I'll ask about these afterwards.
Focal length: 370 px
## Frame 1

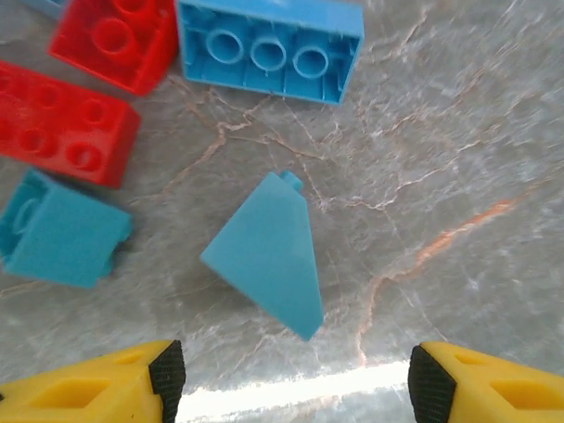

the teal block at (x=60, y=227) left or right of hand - left
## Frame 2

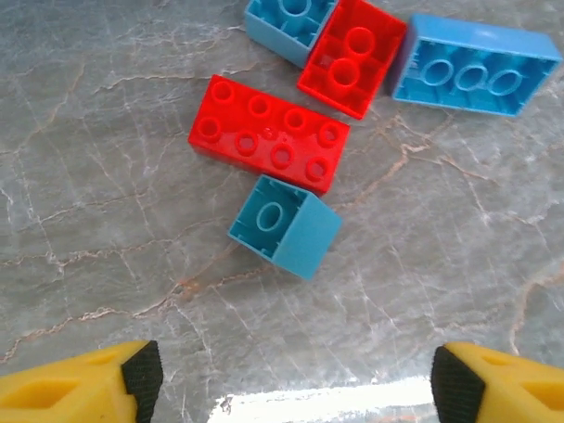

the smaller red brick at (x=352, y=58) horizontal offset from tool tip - 2.4 centimeters right
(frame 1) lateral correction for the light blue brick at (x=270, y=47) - left
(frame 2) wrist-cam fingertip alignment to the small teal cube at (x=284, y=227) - 0.6 centimeters left, 0.5 centimeters up
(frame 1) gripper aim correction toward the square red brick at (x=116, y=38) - 6.5 centimeters left, 7.5 centimeters up
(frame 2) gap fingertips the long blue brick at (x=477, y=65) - 14.2 centimeters
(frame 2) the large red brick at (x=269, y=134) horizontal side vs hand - left
